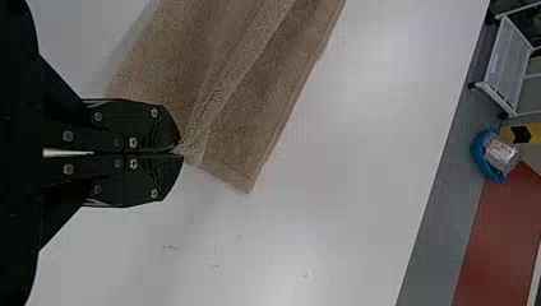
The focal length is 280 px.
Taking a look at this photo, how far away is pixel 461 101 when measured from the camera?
177.1 centimetres

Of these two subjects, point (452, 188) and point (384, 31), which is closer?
point (384, 31)

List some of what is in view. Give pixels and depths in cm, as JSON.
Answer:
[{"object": "towel", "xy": [262, 115], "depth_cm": 30.7}]

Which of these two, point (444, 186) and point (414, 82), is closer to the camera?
point (414, 82)

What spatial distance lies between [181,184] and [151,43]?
0.14m

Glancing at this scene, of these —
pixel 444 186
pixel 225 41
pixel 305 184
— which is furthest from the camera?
pixel 444 186

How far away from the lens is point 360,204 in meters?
0.36

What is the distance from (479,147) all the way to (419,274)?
89.6cm

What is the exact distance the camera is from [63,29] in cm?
23.7

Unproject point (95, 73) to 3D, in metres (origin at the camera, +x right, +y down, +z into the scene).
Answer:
(-0.160, -0.070, 0.244)

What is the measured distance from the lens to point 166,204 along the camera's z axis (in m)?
0.27

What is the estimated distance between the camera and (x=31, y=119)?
10.0 cm

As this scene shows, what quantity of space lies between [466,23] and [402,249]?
389 mm

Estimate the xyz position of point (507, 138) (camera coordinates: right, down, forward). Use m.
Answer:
(1.613, -0.094, 1.904)

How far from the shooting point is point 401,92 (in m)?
0.40

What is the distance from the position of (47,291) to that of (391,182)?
0.39m

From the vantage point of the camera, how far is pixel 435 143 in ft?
1.40

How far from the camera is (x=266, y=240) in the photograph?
0.31m
